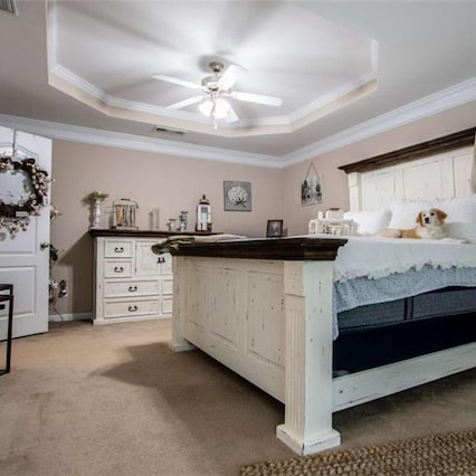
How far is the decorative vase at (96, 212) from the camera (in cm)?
447.7
